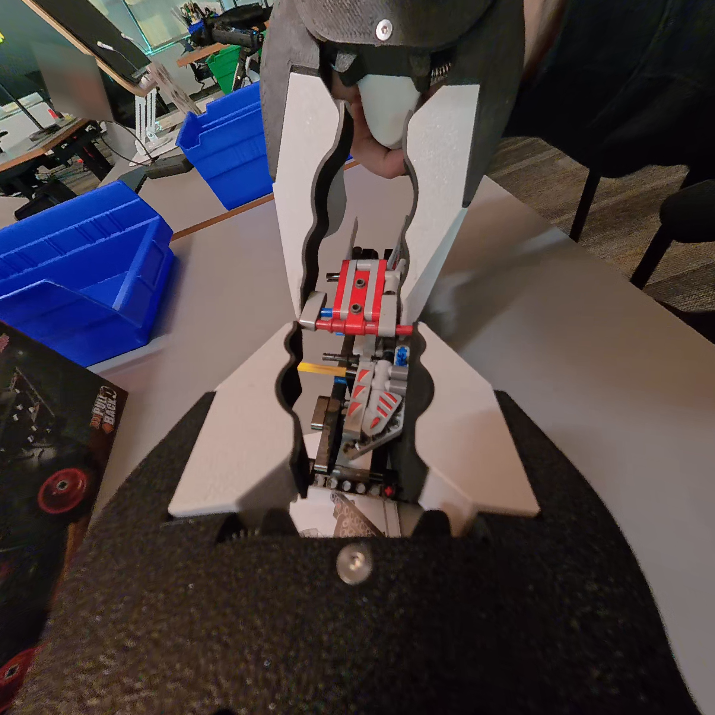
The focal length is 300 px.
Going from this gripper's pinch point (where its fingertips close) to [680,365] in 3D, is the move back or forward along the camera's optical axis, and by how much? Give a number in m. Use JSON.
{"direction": "forward", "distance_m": 0.025}

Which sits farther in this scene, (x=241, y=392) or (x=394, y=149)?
(x=394, y=149)

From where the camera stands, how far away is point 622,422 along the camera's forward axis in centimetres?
16.9

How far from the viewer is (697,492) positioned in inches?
5.64

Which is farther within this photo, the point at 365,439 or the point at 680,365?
the point at 680,365

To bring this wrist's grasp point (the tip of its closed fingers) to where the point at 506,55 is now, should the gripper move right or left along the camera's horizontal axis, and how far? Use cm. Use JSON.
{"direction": "right", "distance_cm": 5.2}

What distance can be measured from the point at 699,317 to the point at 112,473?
0.548 m

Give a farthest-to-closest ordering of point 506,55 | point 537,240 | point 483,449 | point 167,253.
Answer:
1. point 167,253
2. point 537,240
3. point 506,55
4. point 483,449

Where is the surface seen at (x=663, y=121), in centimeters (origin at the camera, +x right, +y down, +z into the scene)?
(18.9, -14.6, 18.5)

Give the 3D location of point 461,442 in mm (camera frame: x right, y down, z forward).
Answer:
(27, 22, 77)

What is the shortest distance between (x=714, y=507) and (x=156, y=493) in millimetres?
225

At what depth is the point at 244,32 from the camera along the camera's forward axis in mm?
749

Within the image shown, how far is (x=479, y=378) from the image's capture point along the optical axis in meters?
0.099

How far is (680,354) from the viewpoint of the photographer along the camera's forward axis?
181 millimetres

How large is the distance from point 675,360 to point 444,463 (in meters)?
0.203

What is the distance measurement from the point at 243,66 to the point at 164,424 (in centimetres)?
101.2

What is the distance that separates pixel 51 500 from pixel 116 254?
36.1cm

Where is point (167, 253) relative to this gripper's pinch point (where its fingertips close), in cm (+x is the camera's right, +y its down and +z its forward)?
(-25.5, -12.6, 24.9)

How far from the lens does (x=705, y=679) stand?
112 millimetres

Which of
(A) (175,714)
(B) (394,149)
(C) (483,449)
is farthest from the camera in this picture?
(B) (394,149)

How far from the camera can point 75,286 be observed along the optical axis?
45.1cm

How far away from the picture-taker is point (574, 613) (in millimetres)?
45

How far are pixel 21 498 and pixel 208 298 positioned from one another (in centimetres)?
23.4

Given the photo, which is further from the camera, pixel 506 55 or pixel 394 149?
pixel 394 149

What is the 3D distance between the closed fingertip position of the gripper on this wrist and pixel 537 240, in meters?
0.218

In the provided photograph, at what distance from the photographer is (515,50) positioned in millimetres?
104

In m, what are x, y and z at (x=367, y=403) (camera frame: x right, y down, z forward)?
(0.005, 0.021, 0.139)
